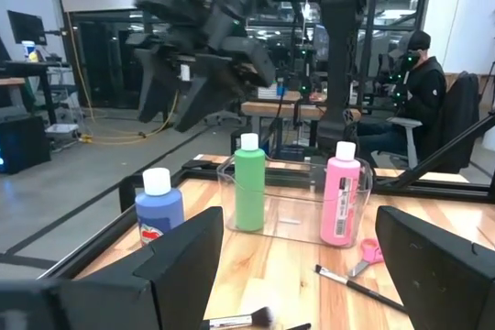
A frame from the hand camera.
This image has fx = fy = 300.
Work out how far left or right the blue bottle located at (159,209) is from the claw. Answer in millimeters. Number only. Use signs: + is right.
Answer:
-136
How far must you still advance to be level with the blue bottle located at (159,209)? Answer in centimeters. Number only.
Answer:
18.0
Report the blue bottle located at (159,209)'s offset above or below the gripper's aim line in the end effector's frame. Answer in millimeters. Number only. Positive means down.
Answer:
92
